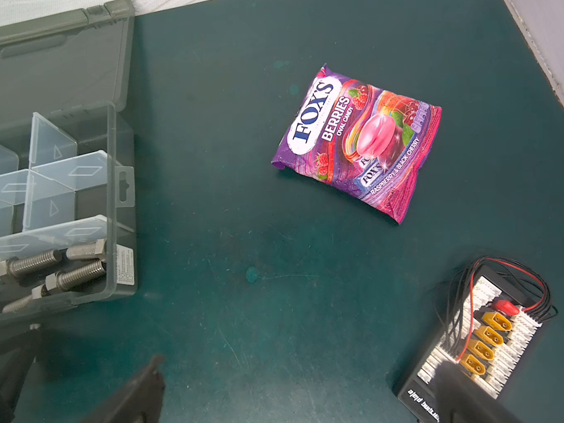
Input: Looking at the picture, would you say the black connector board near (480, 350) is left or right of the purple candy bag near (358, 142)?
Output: right
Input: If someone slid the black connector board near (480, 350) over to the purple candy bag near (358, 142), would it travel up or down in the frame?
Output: up
